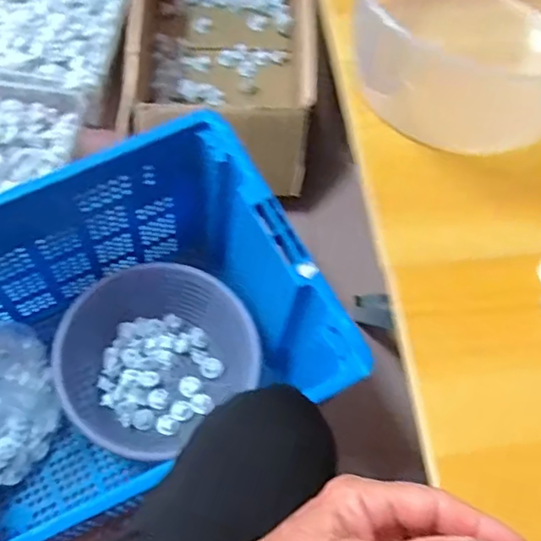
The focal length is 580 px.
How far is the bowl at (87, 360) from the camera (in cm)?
91.3
